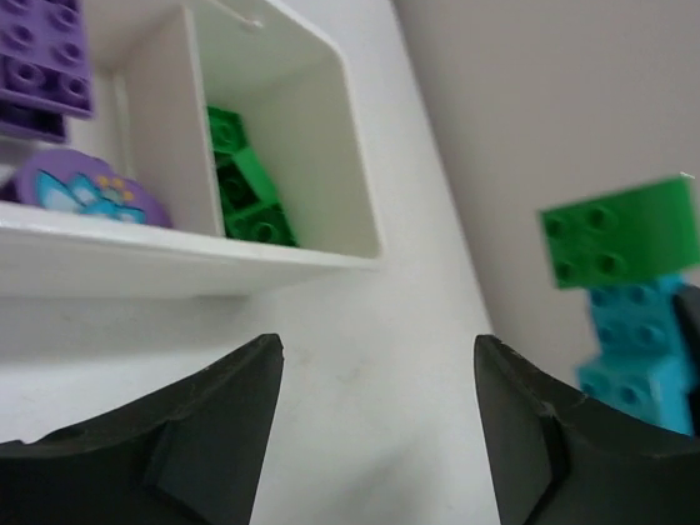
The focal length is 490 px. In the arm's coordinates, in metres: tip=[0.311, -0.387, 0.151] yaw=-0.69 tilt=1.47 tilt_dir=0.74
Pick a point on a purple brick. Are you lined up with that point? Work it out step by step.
Purple brick: pixel (45, 74)
Where the gripper would land if lowered straight down: (133, 417)
Offset right in the picture ≈ -0.091 m
Offset up in the picture ≈ 0.105 m
Picture right, in the arm's axes = (cos(yaw), sin(yaw)) = (cos(-0.69), sin(-0.69)) = (0.771, -0.637)
Picture up, in the arm's axes = (-sin(yaw), cos(yaw)) = (0.637, 0.771)
Move = offset right × picture right + offset up × picture up = -0.091 × (0.771, -0.637) + 0.105 × (0.637, 0.771) = (-0.003, 0.139) m
Goal = tip + move = (0.311, -0.387) + (-0.003, 0.139) = (0.308, -0.248) m
Distance to move = √((-0.003)² + 0.139²) = 0.139 m
Lined up (within 0.02 m)? 0.139 ≥ 0.02, so no
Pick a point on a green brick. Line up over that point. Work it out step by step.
Green brick: pixel (638, 234)
Where the gripper would land if lowered straight down: (133, 417)
Offset right in the picture ≈ 0.044 m
Offset up in the picture ≈ 0.036 m
Picture right, in the arm's axes = (cos(yaw), sin(yaw)) = (cos(-0.69), sin(-0.69)) = (0.771, -0.637)
Picture up, in the arm's axes = (-sin(yaw), cos(yaw)) = (0.637, 0.771)
Move = offset right × picture right + offset up × picture up = 0.044 × (0.771, -0.637) + 0.036 × (0.637, 0.771) = (0.057, 0.000) m
Goal = tip + move = (0.311, -0.387) + (0.057, 0.000) = (0.368, -0.387) m
Distance to move = √(0.057² + 0.000²) = 0.057 m
Lined up before moving (within 0.02 m)? 0.057 ≥ 0.02, so no
